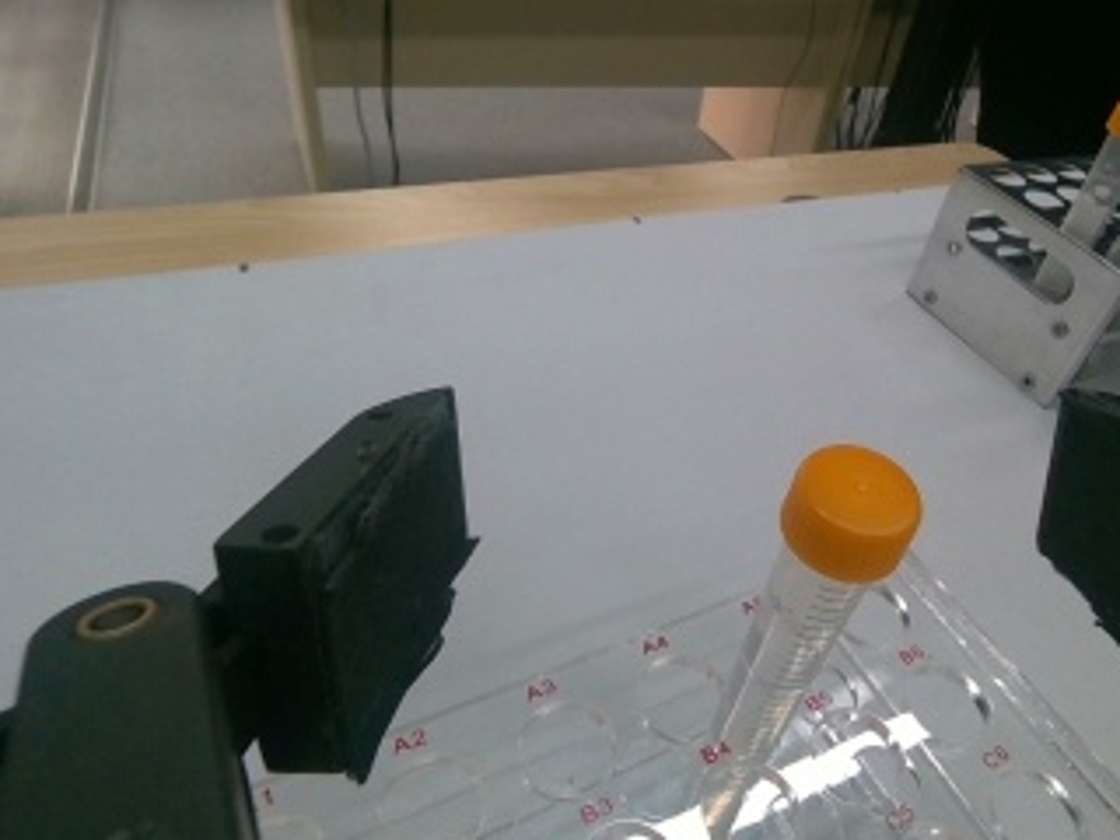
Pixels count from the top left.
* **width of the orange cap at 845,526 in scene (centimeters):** 2.1
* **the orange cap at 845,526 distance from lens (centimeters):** 11.6
